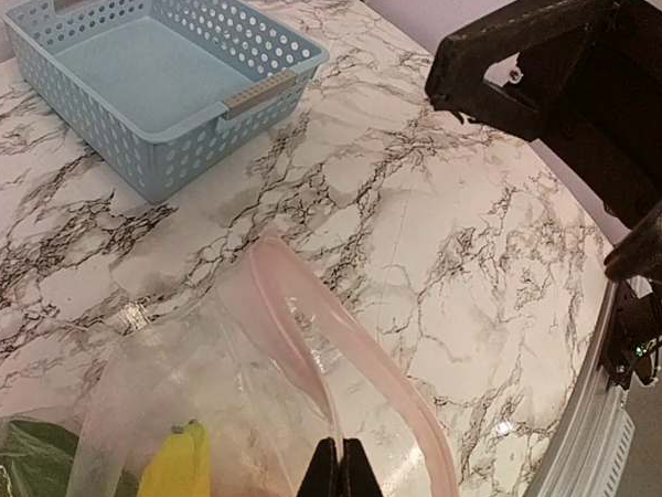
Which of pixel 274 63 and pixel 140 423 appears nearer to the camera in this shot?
pixel 140 423

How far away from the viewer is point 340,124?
15.91 inches

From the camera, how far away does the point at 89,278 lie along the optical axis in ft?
0.749

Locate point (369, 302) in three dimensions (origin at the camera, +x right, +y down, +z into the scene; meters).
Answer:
(0.031, 0.043, 0.300)

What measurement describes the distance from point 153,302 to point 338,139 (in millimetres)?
251

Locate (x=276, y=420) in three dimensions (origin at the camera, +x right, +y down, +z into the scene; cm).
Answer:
(-3.7, 11.3, 22.7)

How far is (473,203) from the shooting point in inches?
16.45

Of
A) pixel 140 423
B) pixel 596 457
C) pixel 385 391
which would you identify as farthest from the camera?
pixel 596 457

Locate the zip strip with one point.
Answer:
[338, 427]

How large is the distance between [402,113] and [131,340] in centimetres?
40.8

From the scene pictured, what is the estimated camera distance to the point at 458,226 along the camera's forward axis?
38.5 centimetres

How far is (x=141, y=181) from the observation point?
25.3 centimetres

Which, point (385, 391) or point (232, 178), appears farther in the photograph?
point (232, 178)

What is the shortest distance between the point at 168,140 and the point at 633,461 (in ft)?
1.956

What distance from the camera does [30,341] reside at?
0.624 ft

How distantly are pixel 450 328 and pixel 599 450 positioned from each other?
250mm

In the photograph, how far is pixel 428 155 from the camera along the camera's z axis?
17.06 inches

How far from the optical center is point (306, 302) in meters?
0.271
